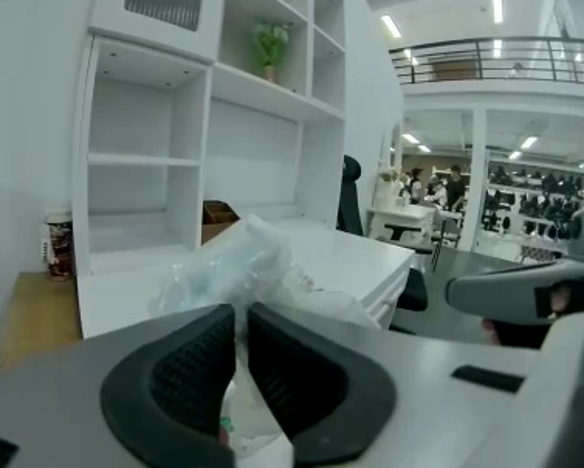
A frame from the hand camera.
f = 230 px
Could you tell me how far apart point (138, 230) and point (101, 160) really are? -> Roughly 0.324 metres in a straight line.
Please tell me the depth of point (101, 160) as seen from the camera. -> It's roughly 0.335 metres from the lens.
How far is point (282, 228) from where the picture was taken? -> Maybe 0.966 metres.
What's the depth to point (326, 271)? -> About 0.607 metres.
